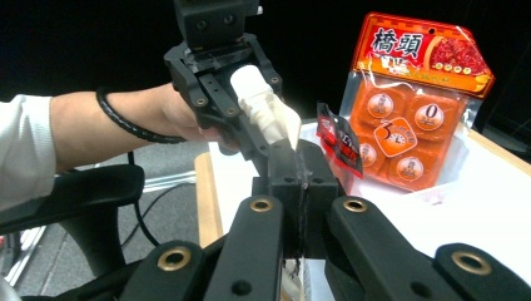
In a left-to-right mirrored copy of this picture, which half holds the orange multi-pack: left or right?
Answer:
Left
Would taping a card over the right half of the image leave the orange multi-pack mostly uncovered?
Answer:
No
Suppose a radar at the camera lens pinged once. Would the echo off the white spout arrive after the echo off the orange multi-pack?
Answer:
No
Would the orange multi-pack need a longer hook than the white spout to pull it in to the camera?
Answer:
Yes
